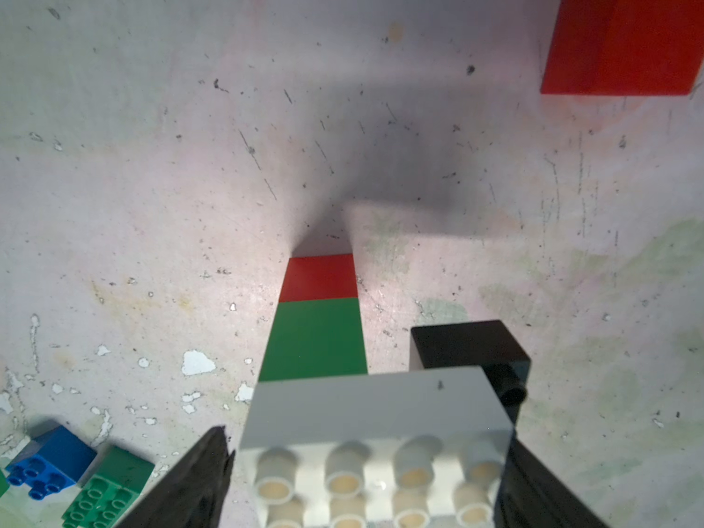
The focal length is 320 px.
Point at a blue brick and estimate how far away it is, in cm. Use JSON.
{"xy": [51, 462], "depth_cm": 20.1}
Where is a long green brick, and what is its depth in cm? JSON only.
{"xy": [113, 487], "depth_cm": 21.0}
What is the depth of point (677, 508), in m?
0.249
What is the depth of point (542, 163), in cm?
14.3
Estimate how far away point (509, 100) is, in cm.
13.3
